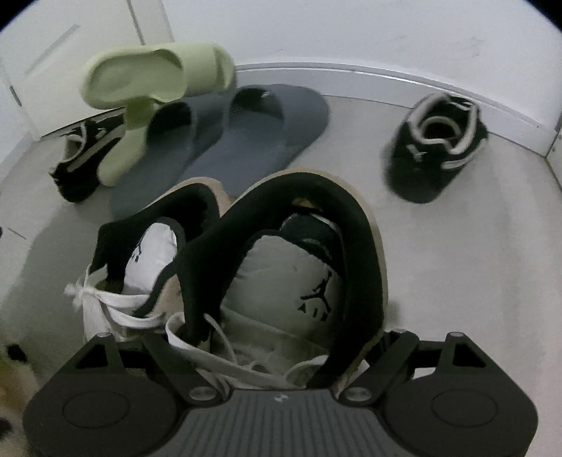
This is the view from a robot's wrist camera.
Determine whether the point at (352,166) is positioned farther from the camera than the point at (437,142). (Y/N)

Y.

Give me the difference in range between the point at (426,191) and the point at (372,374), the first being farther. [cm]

17.4 centimetres farther.

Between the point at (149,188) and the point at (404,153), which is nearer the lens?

That's the point at (404,153).

